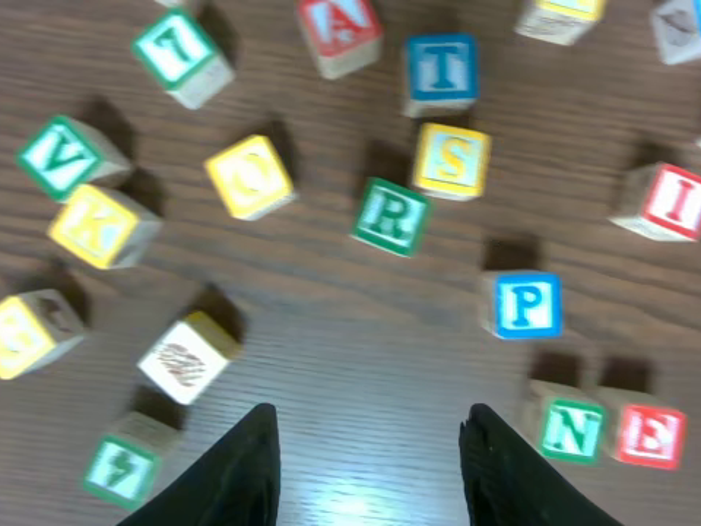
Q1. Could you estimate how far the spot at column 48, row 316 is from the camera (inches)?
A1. 9.2 inches, roughly.

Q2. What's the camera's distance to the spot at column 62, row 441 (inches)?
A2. It's about 10.2 inches away.

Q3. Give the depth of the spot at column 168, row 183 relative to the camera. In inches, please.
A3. Roughly 9.9 inches.

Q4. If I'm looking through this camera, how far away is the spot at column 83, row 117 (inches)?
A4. Looks like 9.8 inches.

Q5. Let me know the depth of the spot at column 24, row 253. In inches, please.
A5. It's roughly 10.0 inches from the lens.

